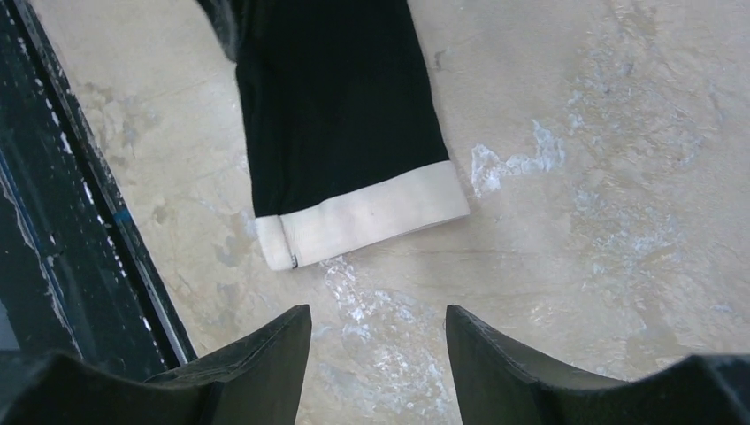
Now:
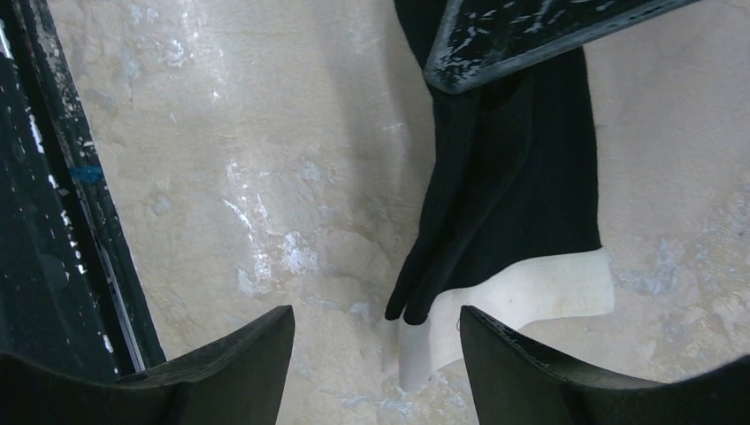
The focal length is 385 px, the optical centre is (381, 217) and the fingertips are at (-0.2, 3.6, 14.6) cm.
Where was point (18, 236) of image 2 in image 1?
[87, 261]
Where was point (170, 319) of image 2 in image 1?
[181, 296]
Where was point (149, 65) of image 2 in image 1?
[140, 129]
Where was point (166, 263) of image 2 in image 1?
[172, 256]
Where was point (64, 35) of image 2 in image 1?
[94, 130]
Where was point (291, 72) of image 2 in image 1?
[218, 101]
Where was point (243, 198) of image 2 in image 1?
[208, 195]
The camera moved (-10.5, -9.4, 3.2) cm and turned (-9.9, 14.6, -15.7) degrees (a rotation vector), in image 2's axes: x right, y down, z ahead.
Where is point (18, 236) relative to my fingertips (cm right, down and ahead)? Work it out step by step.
In image 1: (87, 261)
Lens distortion: small
Without the rotation = (87, 261) rotated by (9.9, -14.6, 15.7) degrees = (-108, 75)
Disparity in y = 75 − 236 = -161 px
Pixels from centre = 75 − 217 = -142 px
Depth = (focal length × move down − pixels from centre × move ahead) / disparity = (385 × (-9.4) − (-142) × 3.2) / (-161) = (-3619 − (-454.4)) / (-161) = -3164.6 / (-161) = 19.7 cm
Right of the camera ≈ -18.9 cm
Down from the camera ≈ 1.0 cm
Offset = (right, down, depth) − fingertips = (-18.9, 1.0, 19.7) − (-0.2, 3.6, 14.6) = (-18.7, -2.6, 5.1) cm
Between the fingers? no
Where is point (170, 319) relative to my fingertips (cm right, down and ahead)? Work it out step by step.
In image 1: (181, 296)
Lens distortion: small
Without the rotation = (181, 296) rotated by (9.9, -14.6, 15.7) degrees = (29, 155)
Disparity in y = 155 − 319 = -164 px
Pixels from centre = 155 − 217 = -62 px
Depth = (focal length × move down − pixels from centre × move ahead) / disparity = (385 × (-9.4) − (-62) × 3.2) / (-164) = (-3619 − (-198.4)) / (-164) = -3420.6 / (-164) = 20.9 cm
Right of the camera ≈ -11.6 cm
Down from the camera ≈ 5.6 cm
Offset = (right, down, depth) − fingertips = (-11.6, 5.6, 20.9) − (-0.2, 3.6, 14.6) = (-11.4, 2.0, 6.3) cm
Between the fingers? no
